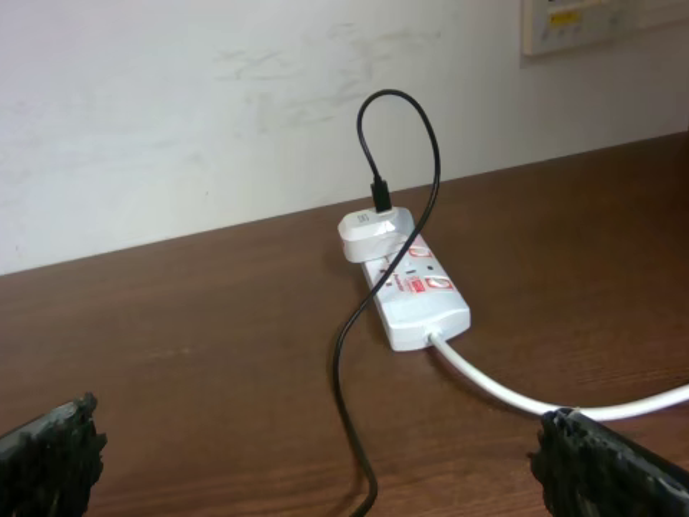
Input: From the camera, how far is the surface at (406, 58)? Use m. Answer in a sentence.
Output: The depth of the surface at (406, 58) is 0.553 metres.
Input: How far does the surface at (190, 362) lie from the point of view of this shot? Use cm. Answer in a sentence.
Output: In camera coordinates, the surface at (190, 362) has a depth of 38.6 centimetres.
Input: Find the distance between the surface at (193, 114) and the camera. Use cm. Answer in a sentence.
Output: The camera is separated from the surface at (193, 114) by 54.5 centimetres.
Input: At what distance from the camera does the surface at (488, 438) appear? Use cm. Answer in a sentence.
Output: The z-distance from the camera to the surface at (488, 438) is 28.3 centimetres.
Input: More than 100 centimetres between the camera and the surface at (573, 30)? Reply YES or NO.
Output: NO
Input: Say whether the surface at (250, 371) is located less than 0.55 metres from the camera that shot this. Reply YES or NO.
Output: YES
